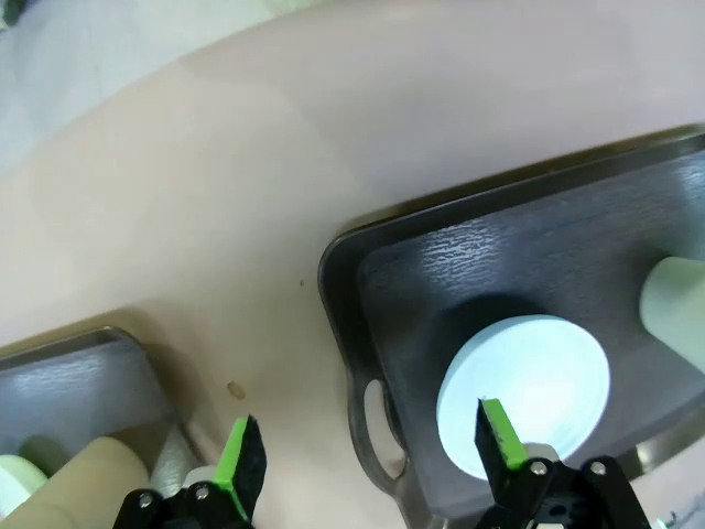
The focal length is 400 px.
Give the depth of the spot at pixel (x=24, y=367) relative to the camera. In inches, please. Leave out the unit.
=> 9.7
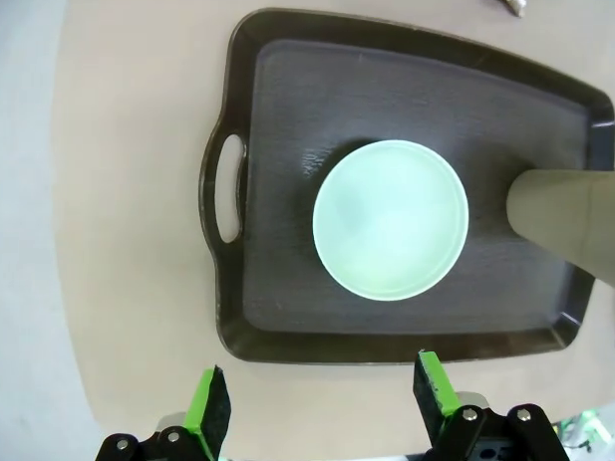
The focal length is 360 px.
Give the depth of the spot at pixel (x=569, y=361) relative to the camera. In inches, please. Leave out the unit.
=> 16.8
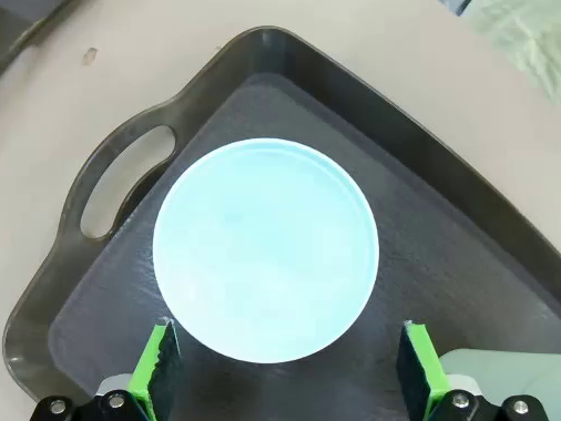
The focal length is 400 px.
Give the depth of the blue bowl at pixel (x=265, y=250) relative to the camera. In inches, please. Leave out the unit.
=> 7.8
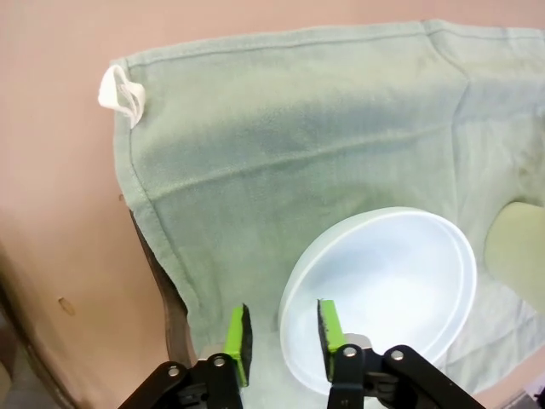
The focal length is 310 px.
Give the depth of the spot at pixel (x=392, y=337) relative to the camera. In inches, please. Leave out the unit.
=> 7.0
